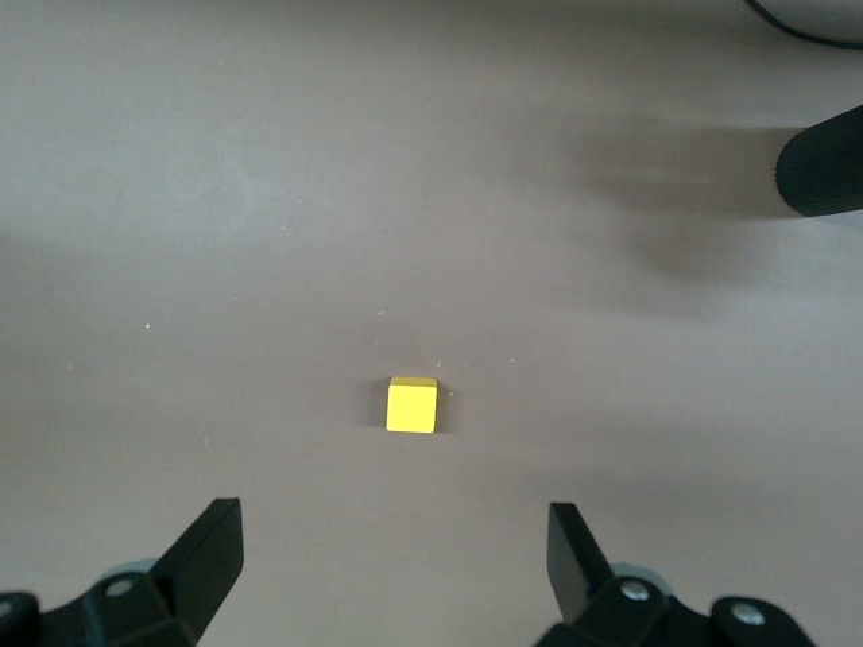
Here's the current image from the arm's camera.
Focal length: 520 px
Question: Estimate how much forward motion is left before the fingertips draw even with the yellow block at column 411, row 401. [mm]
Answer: 370

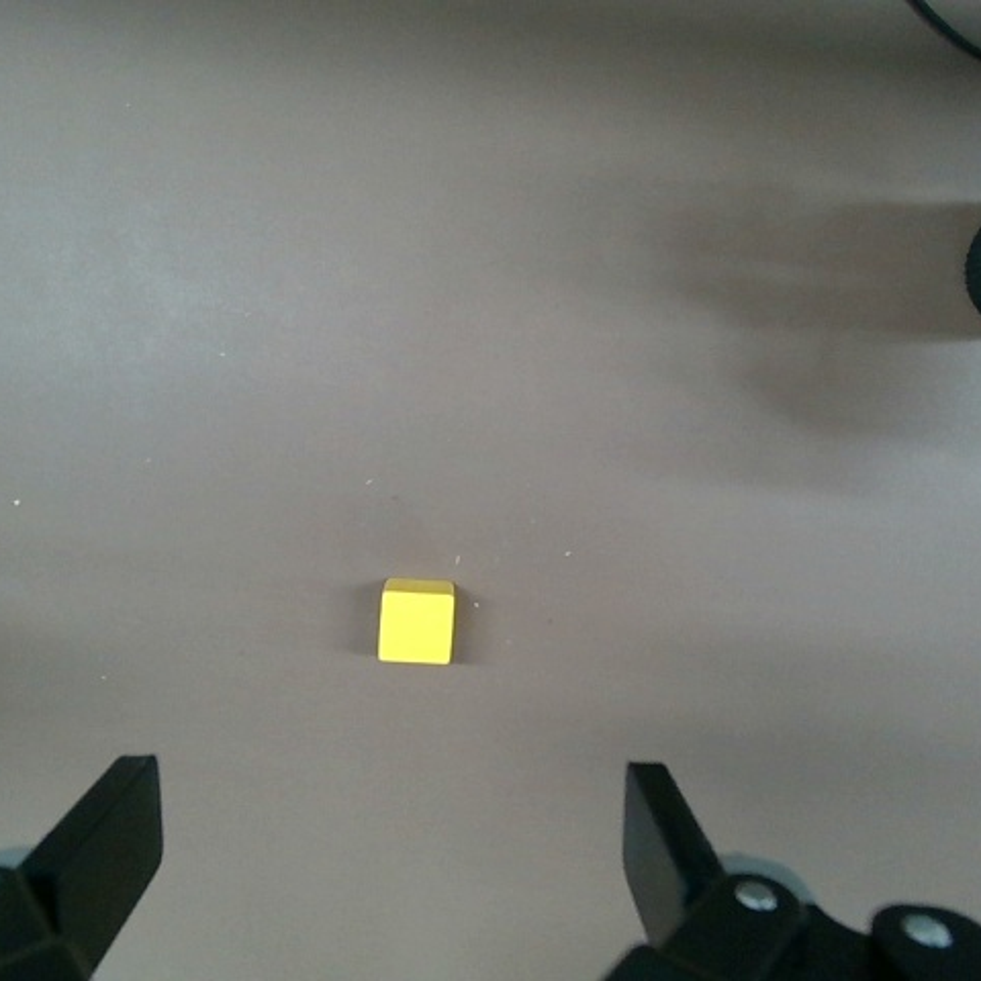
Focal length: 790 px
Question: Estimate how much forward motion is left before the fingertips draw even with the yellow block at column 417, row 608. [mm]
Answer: 371

